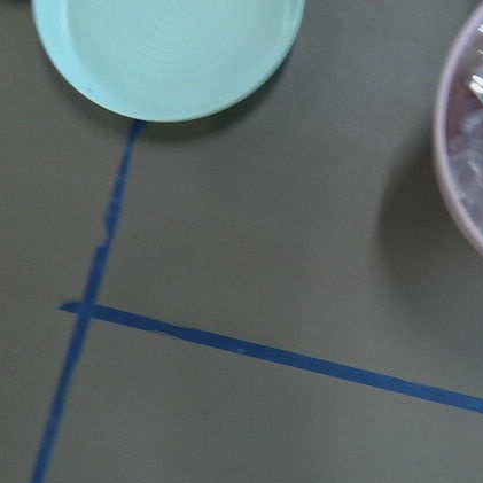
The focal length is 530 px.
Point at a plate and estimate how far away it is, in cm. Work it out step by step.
Position in the image: (152, 60)
Endpoints: (52, 60), (282, 60)
Size in pixels = 282 - 52 = 230 px
True size ≈ 16.0 cm
Distance from the camera = focal length · true size / size in pixels = 530 · 16.0 / 230 = 36.9 cm
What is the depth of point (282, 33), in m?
0.374
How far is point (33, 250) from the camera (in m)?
0.377
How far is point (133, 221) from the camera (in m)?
0.378
